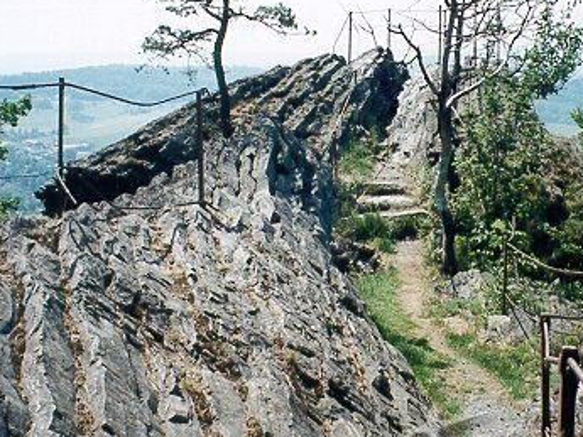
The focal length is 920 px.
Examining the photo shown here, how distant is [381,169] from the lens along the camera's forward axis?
2734 cm

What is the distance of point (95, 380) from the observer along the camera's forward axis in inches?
317

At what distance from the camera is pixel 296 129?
26540 mm

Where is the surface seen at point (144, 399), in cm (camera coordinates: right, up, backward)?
(-130, -160, -823)

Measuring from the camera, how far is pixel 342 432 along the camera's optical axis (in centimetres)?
922

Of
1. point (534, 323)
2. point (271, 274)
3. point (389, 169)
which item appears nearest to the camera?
point (271, 274)

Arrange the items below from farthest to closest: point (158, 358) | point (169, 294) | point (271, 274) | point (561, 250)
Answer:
point (561, 250) → point (271, 274) → point (169, 294) → point (158, 358)

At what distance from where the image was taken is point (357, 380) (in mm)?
11014

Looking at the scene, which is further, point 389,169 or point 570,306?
point 389,169

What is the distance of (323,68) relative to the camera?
32.9m

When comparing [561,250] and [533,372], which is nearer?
[533,372]

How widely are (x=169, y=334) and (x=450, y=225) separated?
11660 mm

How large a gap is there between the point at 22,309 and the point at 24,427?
6.59 ft

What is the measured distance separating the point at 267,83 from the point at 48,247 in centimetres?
1990

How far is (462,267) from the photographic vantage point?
69.1 feet

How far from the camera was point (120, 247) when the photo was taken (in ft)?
37.6

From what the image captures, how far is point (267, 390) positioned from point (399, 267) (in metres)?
12.4

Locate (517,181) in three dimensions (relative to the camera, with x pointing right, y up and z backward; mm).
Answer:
(5421, 891, -21945)

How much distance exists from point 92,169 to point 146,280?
423 inches

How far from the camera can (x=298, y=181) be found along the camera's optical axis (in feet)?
64.1

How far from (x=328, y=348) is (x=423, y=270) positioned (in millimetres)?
9957

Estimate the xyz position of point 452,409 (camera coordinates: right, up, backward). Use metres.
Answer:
(2.18, -2.60, -12.51)

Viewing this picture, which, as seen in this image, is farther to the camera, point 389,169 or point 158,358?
point 389,169
